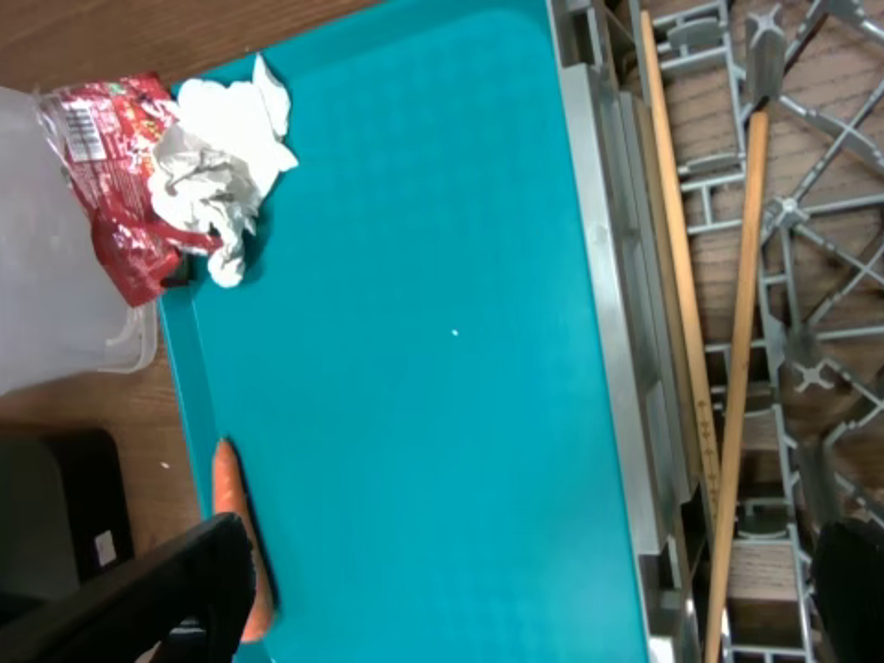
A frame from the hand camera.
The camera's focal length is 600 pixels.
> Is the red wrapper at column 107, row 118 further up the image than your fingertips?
yes
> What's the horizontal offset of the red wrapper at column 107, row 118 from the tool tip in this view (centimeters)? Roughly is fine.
25 left
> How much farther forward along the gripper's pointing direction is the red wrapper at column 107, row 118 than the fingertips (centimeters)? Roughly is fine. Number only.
30
